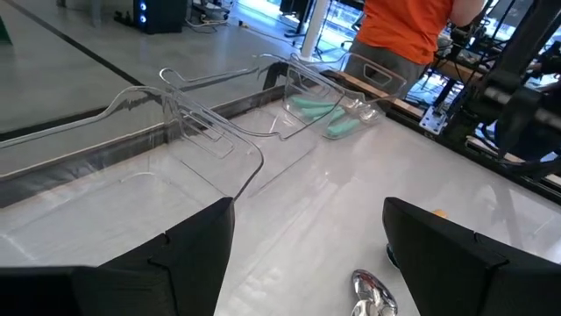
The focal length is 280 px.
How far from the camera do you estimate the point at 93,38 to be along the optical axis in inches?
96.53

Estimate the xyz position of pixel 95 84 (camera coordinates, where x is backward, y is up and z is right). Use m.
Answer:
(-1.926, 0.520, -1.286)

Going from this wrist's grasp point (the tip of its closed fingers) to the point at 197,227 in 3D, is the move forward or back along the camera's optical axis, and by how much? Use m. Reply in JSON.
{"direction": "back", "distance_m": 0.031}

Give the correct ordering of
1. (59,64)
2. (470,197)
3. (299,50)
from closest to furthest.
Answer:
(470,197), (59,64), (299,50)

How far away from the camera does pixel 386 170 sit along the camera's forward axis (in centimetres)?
50.9

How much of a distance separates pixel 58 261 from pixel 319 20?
3530mm

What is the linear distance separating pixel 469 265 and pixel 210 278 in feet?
0.217

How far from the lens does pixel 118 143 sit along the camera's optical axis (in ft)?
1.168

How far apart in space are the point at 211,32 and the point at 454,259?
3.824 m

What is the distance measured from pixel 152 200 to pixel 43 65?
2310 mm

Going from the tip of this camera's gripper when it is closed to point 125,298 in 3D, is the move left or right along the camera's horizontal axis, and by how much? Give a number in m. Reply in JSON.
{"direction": "left", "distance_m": 0.035}

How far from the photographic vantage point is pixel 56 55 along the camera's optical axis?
2075 mm

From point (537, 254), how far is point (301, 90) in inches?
19.07

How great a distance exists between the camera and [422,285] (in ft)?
0.268

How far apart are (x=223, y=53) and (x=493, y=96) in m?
2.849

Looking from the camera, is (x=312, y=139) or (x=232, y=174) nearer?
(x=232, y=174)

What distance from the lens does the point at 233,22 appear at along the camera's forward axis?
3.999 m

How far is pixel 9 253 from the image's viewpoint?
0.779 ft

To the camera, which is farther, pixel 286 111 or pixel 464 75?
pixel 464 75

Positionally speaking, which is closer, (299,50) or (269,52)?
(269,52)

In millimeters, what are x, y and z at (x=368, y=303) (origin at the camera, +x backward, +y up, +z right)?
(-283, -143, 86)

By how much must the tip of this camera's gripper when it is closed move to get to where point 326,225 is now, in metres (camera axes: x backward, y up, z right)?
(-0.254, -0.063, 0.045)

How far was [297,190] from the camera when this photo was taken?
1.314 feet

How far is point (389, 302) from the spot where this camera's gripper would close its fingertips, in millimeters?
242

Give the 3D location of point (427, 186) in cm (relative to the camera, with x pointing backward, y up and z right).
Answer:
(-50.6, -4.6, 25.8)

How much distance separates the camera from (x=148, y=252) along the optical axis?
64mm

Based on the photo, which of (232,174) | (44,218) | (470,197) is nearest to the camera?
(44,218)
